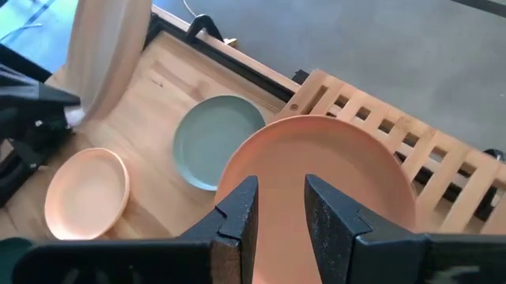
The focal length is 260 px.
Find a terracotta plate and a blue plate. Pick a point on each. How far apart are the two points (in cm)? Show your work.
Terracotta plate: at (308, 144), depth ≈ 27.9 cm
Blue plate: at (224, 119), depth ≈ 50.7 cm
Offset in the image plane ≈ 13.1 cm
Depth offset = 50.7 − 27.9 = 22.8 cm
Total distance = √(offset in the image plane² + depth offset²) = √(13.1² + 22.8²) = 26.3 cm
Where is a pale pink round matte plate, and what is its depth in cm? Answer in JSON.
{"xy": [88, 192], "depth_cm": 52.4}
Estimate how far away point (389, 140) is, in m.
0.263
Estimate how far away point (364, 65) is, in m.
1.414
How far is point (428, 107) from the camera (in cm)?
126.2
